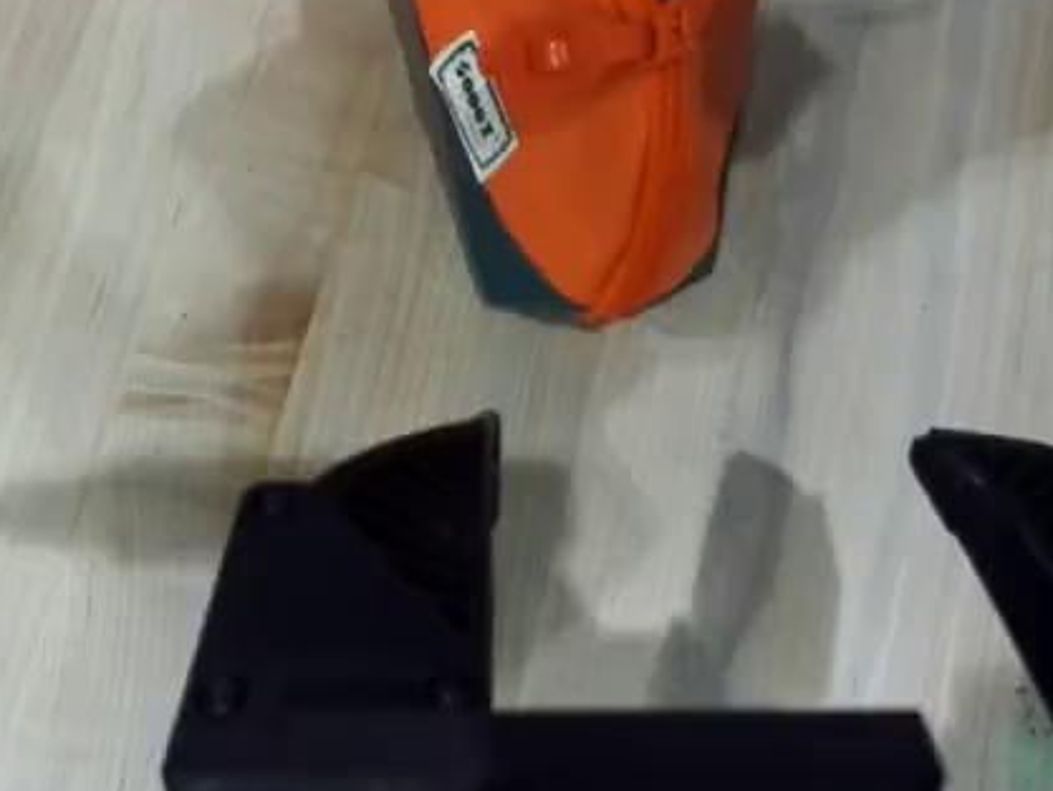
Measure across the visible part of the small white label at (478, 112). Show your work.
Physical span ≈ 3.7 cm
Edge pixels: (450, 47), (502, 165)
Span in the image = √((502 - 450)² + (165 - 47)²) = 129 px
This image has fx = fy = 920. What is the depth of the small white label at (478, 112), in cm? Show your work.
Distance = focal length × physical span / span in the image = 920 × 3.7 / 129 = 26.4 cm
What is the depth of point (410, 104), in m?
0.303
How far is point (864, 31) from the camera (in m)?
0.341
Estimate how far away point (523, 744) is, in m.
0.110
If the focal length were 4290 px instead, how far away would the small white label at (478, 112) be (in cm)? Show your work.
Distance = focal length × physical span / span in the image = 4290 × 3.7 / 129 = 123.0 cm
